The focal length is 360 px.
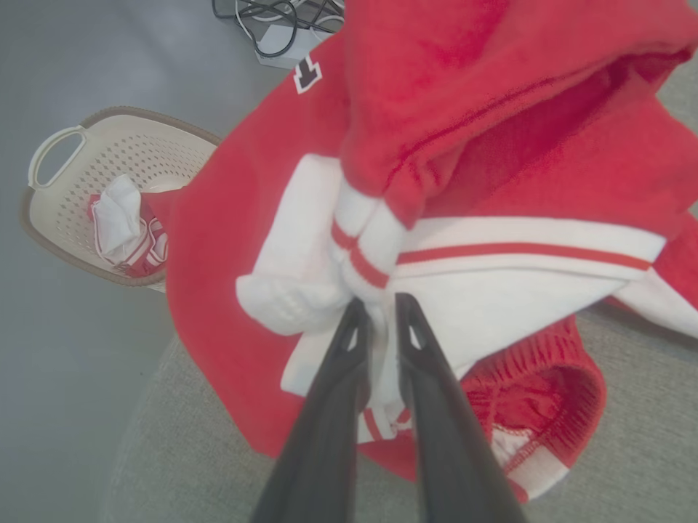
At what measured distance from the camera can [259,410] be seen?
142 mm

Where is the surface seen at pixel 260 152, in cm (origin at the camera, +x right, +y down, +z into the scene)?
(-3.7, -4.6, 15.8)

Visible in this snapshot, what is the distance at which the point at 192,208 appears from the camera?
0.173m

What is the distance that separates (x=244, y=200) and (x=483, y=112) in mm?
107

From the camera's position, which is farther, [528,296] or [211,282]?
[211,282]

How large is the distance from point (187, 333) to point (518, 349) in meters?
0.137

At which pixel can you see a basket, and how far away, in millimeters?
[70,189], 609 millimeters

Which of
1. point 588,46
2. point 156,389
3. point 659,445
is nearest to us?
point 588,46

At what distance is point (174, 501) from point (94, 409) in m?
0.510

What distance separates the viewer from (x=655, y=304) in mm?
123

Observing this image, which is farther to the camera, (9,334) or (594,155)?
(9,334)

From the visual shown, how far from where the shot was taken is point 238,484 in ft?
0.544

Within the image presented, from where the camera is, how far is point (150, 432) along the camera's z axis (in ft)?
0.643

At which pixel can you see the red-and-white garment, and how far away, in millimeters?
(522, 146), 108 millimeters

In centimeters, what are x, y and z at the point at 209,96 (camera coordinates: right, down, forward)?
(-31.0, -36.8, 84.4)

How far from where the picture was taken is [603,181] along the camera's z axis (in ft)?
0.342

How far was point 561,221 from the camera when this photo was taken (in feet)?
0.347

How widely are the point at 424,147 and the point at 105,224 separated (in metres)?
0.659

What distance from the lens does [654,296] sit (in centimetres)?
12.3
